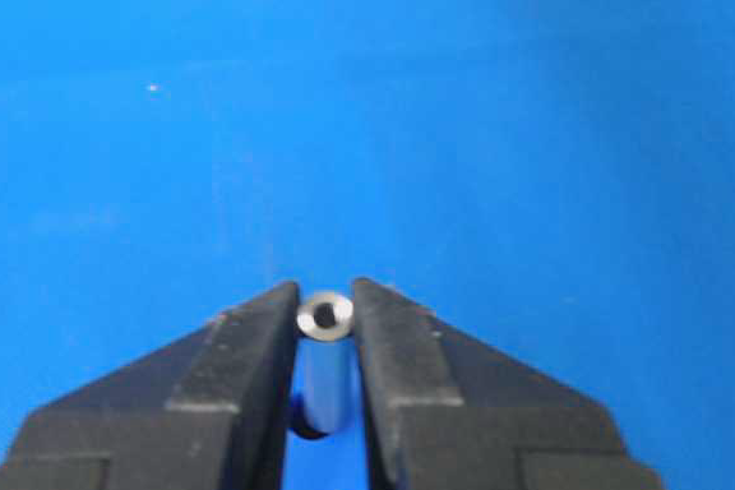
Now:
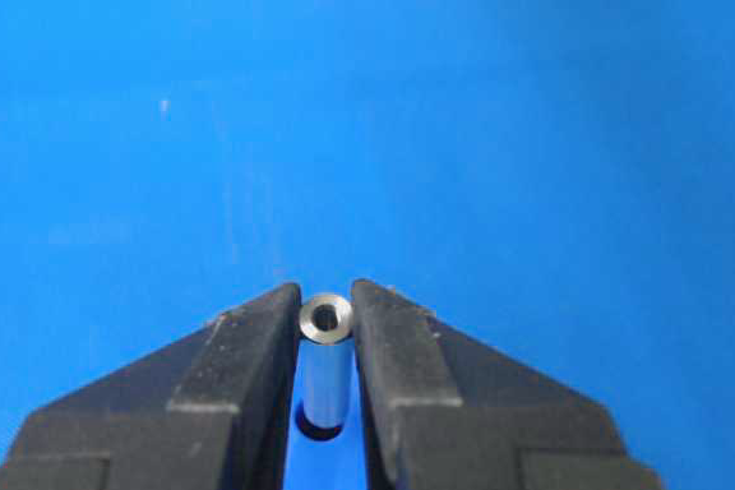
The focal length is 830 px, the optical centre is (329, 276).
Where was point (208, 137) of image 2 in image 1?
[198, 125]
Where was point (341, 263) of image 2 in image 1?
[335, 257]
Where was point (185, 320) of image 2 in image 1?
[173, 316]
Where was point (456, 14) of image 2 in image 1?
[456, 0]
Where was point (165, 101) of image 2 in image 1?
[154, 88]
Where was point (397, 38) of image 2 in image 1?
[395, 25]
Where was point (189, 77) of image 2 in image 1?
[179, 63]
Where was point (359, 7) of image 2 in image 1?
out of view
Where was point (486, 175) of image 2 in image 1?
[487, 166]
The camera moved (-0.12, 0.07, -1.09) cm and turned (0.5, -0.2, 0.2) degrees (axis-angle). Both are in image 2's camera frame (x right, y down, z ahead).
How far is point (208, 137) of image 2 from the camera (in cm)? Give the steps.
In image 1: (198, 125)
Lens distortion: small
Corrected for the turn = (198, 125) rotated by (-0.5, 0.2, -0.2) degrees = (201, 133)
Shift in x = 201 − 208 = -7 px, too small to triangulate
Depth ≈ 31.8 cm
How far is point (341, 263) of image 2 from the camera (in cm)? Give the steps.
In image 1: (335, 257)
Lens distortion: small
Corrected for the turn = (335, 257) rotated by (-0.5, 0.2, -0.2) degrees = (338, 264)
Shift in x = 338 − 341 = -3 px, too small to triangulate
Depth ≈ 28.9 cm
